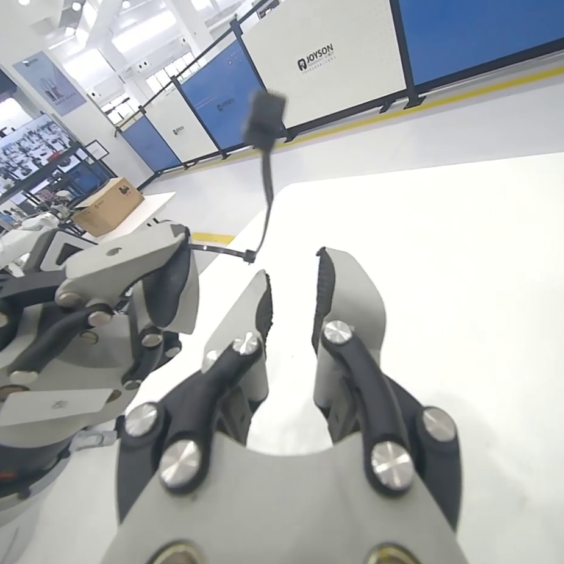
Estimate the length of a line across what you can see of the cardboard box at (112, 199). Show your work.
Real size ≈ 35.5 cm
Endpoints: (84, 229), (129, 183)
Size in the image = √((129 − 84)² + (229 − 183)²) = 64 px
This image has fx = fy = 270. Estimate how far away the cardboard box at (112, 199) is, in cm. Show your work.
Depth = focal length × real size ÷ size in the image = 270 × 35.5 ÷ 64 = 149.8 cm
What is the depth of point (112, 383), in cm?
13.8
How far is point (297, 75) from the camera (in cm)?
247.9
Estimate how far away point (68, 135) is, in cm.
379.1
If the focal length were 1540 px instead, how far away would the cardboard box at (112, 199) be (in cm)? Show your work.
Depth = focal length × real size ÷ size in the image = 1540 × 35.5 ÷ 64 = 854.2 cm
